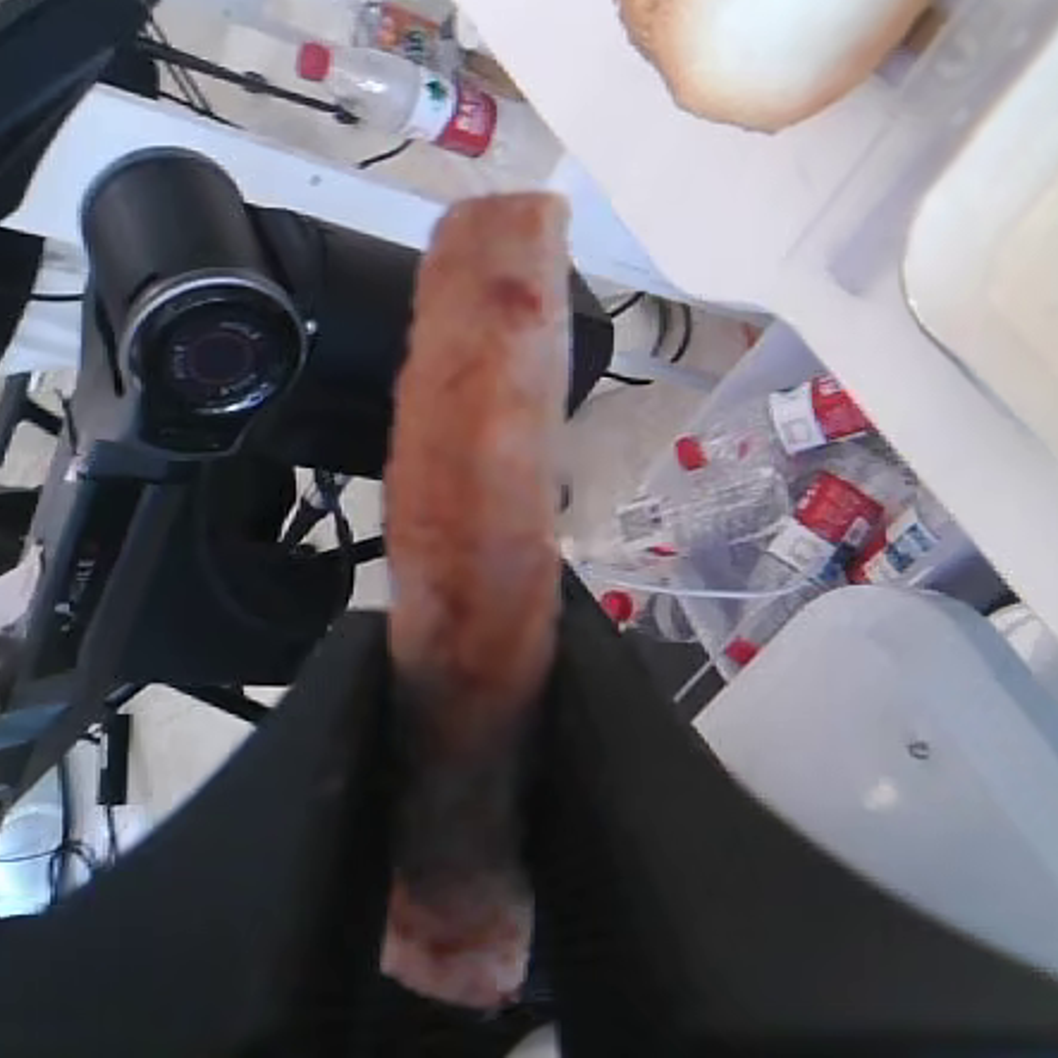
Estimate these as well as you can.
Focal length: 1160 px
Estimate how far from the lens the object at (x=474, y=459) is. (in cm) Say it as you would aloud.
ten centimetres
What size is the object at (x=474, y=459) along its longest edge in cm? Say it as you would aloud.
eight centimetres
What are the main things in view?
Black gripper, brownish-pink food piece, black robot arm, plastic bottles, bread, white surfaces
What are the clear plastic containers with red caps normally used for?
Holding drinks
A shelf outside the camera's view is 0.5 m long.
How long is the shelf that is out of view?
0.5 m
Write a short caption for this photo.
A black gripper holds up a strip of food in a cluttered workspace.
